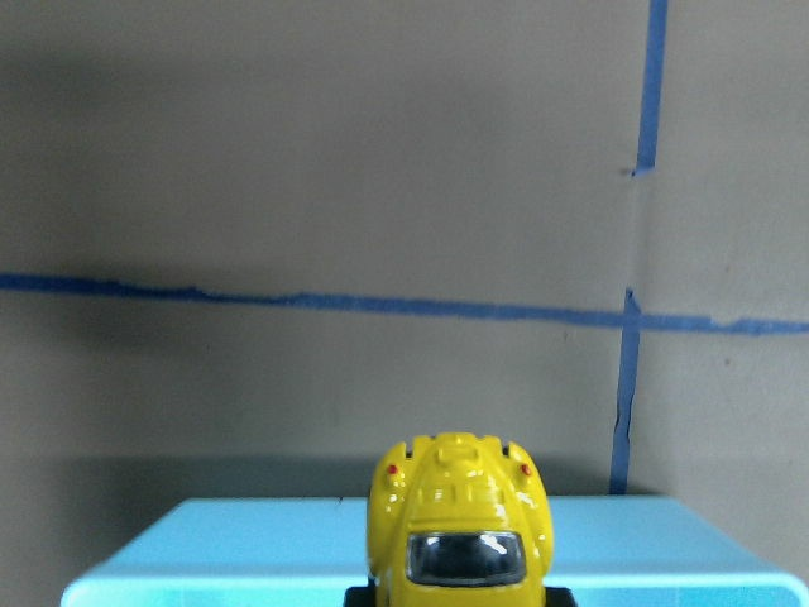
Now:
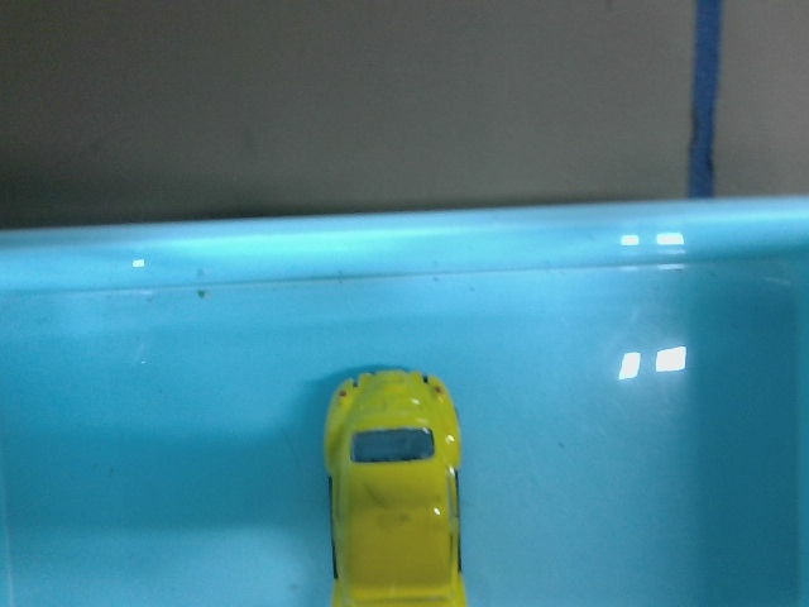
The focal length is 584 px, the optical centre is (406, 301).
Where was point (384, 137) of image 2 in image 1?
[429, 421]
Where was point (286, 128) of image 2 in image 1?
[365, 412]
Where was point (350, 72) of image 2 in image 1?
[409, 378]
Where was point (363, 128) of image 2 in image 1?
[415, 415]
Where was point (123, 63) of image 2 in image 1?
[261, 365]
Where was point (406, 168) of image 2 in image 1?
hidden
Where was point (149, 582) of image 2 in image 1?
out of view
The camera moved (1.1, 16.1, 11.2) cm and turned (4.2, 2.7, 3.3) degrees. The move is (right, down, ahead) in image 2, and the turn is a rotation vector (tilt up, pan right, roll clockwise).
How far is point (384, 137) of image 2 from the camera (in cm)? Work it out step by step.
In image 1: (429, 421)
Lens distortion: small
Without the rotation = (429, 421) rotated by (-4.2, -2.7, -3.3) degrees = (410, 465)
Parallax in y = 465 - 137 = 328 px
Pixels from centre = 465 - 301 = 164 px
Depth = (focal length · move down - pixels from centre · move ahead) / parallax = (584 · 16.1 - 164 · 11.2) / 328 = (9402.4 - 1836.8) / 328 = 7565.6 / 328 = 23.1 cm
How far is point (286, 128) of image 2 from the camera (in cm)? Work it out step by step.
In image 1: (365, 412)
Lens distortion: small
Without the rotation = (365, 412) rotated by (-4.2, -2.7, -3.3) degrees = (344, 461)
Parallax in y = 461 - 128 = 333 px
Pixels from centre = 461 - 301 = 160 px
Depth = (focal length · move down - pixels from centre · move ahead) / parallax = (584 · 16.1 - 160 · 11.2) / 333 = (9402.4 - 1792) / 333 = 7610.4 / 333 = 22.9 cm
